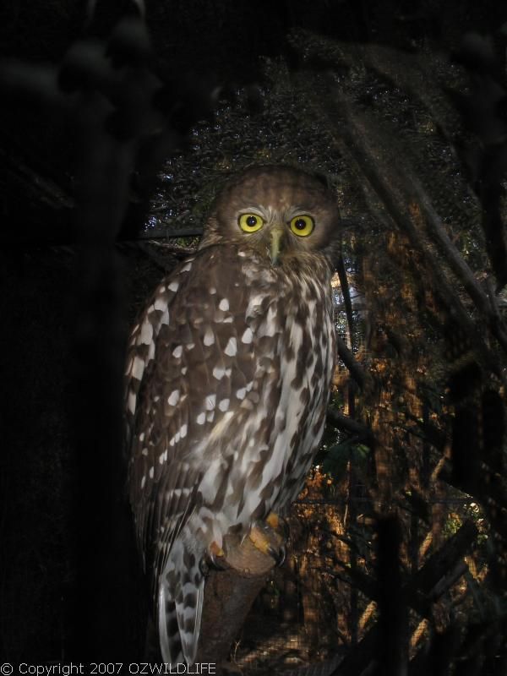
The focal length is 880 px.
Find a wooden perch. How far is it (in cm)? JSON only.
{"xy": [232, 593], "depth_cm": 62.5}
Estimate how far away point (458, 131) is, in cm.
76.6
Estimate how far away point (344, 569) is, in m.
0.722
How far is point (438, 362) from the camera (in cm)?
73.7
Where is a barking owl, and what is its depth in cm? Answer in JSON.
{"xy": [231, 386], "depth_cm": 63.2}
